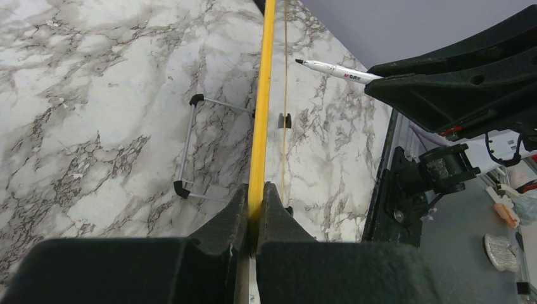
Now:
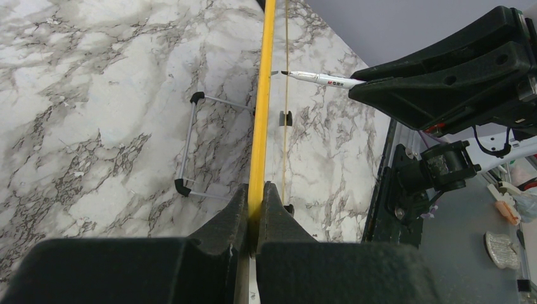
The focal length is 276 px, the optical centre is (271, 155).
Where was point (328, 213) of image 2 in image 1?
[327, 215]
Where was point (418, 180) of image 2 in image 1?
[418, 182]
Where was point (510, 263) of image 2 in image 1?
[509, 266]
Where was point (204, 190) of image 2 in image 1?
[203, 192]
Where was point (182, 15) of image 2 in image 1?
[181, 18]
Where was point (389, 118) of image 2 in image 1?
[388, 121]
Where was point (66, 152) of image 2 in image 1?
[65, 154]
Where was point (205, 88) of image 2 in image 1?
[204, 90]
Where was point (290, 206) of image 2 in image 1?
[290, 208]
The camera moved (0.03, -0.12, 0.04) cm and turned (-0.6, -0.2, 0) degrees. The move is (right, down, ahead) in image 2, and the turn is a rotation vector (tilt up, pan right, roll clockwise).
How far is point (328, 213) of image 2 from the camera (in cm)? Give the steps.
Same point in image 1: (327, 215)
Lens distortion: small
With the camera's turn undone = (327, 215) rotated by (0.6, 0.2, 0) degrees = (328, 212)
Parallax in y = 212 - 213 = -1 px, too small to triangulate
Estimated depth ≈ 46.6 cm
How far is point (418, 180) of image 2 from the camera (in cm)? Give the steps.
Same point in image 1: (418, 182)
Lens distortion: small
With the camera's turn undone = (418, 182) rotated by (0.6, 0.2, 0) degrees = (419, 179)
Parallax in x = 419 - 418 = 1 px, too small to triangulate
Estimated depth ≈ 55.6 cm
